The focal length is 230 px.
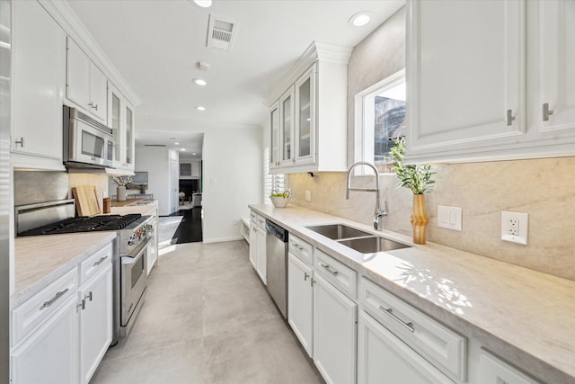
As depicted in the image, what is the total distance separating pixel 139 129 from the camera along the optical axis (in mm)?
4453

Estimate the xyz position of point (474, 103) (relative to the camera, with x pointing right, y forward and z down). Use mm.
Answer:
(698, 870, -328)

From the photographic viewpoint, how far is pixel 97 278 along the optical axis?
1.53 m

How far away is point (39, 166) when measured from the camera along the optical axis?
144 cm

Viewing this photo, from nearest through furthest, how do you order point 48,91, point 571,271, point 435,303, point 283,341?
point 435,303 → point 571,271 → point 48,91 → point 283,341

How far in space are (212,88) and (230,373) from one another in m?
3.06

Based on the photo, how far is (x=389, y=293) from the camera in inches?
36.5

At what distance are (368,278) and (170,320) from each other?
81.0 inches

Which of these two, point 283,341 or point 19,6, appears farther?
point 283,341

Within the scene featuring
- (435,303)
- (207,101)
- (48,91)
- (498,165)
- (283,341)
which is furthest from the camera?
(207,101)

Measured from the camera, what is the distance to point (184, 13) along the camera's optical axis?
1.71m

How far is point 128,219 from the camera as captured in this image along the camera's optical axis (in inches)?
87.4

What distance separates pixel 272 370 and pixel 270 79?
2.85 meters

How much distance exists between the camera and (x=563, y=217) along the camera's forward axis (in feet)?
2.95

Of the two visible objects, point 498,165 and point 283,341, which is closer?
point 498,165

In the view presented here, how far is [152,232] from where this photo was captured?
2.92 m

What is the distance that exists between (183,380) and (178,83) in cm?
302

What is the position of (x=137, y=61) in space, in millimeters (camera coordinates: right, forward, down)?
(-1528, 2371, -1323)

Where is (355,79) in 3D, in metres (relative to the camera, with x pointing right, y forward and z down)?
(0.61, 2.11, -1.02)

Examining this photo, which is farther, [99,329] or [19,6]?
[99,329]

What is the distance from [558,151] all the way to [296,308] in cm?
168

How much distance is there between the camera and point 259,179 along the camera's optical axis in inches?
206

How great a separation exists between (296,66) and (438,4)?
5.29 ft
